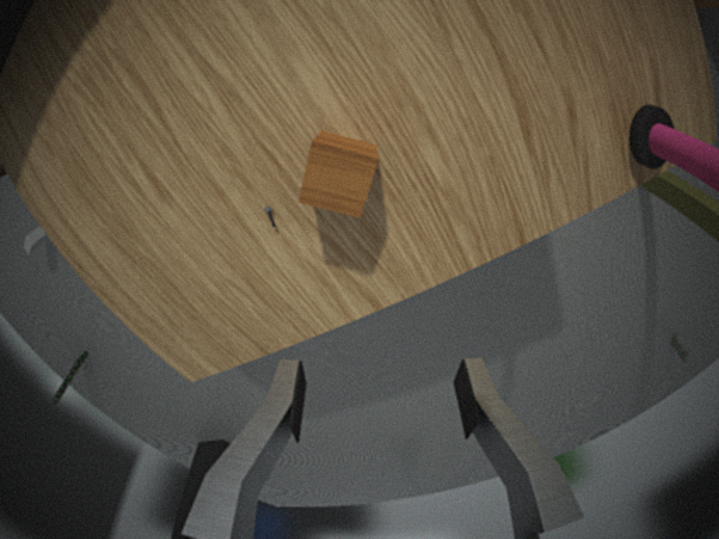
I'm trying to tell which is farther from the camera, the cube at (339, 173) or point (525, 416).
That's point (525, 416).

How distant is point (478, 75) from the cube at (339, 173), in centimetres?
Somewhere around 18.3 cm.

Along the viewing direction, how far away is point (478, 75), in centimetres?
About 26.2 cm from the camera.

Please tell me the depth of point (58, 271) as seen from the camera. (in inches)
Around 57.7 in.

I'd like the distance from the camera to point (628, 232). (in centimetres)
121.0 cm, roughly.

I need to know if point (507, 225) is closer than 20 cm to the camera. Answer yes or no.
No.

